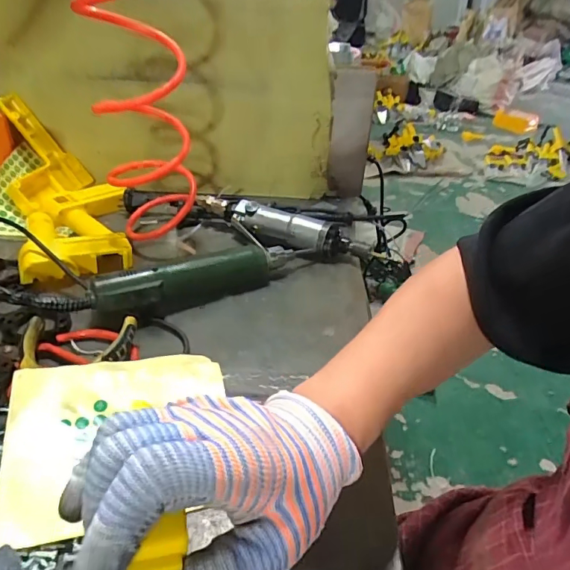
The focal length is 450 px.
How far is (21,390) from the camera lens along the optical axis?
1.090 feet

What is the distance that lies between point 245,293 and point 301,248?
107 mm

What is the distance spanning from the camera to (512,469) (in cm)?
124.7

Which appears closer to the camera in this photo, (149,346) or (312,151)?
(149,346)

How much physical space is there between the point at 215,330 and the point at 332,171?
1.143ft

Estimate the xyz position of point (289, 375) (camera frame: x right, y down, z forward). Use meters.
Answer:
(0.004, 0.079, 0.396)

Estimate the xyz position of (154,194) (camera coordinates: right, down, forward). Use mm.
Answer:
(-189, -131, 659)

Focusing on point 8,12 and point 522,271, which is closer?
point 522,271

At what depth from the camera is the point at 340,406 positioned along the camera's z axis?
0.254 meters

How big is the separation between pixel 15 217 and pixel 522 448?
1338 mm

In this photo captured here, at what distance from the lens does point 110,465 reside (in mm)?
171

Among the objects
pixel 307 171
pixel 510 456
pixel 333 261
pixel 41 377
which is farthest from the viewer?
pixel 510 456

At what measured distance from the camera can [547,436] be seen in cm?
127.7

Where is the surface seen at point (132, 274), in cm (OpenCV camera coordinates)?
(-15.0, -1.0, 44.7)

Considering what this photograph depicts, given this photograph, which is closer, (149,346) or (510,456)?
(149,346)

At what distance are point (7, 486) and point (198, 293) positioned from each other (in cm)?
23.8

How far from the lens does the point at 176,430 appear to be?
18.8 centimetres

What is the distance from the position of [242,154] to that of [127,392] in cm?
43.3

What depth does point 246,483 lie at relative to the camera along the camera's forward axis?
0.569 ft

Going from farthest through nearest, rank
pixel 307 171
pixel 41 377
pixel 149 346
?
pixel 307 171 → pixel 149 346 → pixel 41 377

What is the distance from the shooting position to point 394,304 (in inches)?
12.75

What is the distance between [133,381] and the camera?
0.357 meters

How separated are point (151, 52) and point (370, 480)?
1.942 ft
